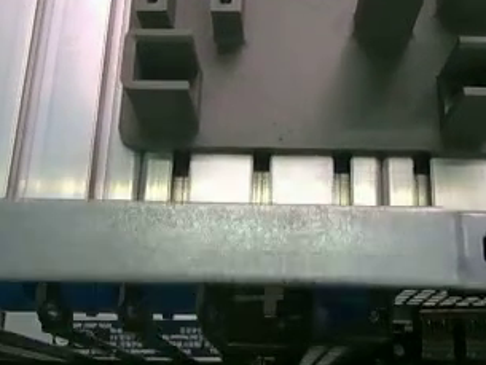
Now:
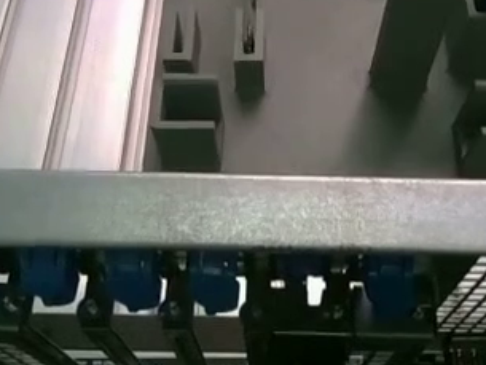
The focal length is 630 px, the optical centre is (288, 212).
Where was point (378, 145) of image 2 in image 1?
[359, 100]
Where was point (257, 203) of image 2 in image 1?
[201, 234]
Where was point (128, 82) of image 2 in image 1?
[103, 29]
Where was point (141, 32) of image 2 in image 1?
out of view
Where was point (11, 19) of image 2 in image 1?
out of view
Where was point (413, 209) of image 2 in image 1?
[358, 240]
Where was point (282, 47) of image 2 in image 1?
out of view
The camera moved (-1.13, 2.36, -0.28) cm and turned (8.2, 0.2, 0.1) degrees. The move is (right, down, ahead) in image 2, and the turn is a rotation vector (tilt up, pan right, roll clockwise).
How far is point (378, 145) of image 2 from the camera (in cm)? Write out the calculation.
In image 1: (359, 100)
Lens distortion: small
Corrected for the turn = (359, 100) rotated by (-8.2, -0.2, -0.1) degrees = (356, 191)
Disparity in y = 191 - 145 = 46 px
Pixels from centre = 191 - 212 = -21 px
Depth = (focal length · move down - pixels from centre · move ahead) / disparity = (630 · 2.36 - (-21) · (-0.28)) / 46 = (1486.8 - 5.88) / 46 = 1480.92 / 46 = 32.2 cm
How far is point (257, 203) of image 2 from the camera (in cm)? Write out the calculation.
In image 1: (201, 234)
Lens distortion: small
Corrected for the turn = (201, 234) rotated by (-8.2, -0.2, -0.1) degrees = (198, 326)
Disparity in y = 326 - 203 = 123 px
Pixels from centre = 326 - 212 = 114 px
Depth = (focal length · move down - pixels from centre · move ahead) / disparity = (630 · 2.36 - 114 · (-0.28)) / 123 = (1486.8 - (-31.92)) / 123 = 1518.72 / 123 = 12.3 cm
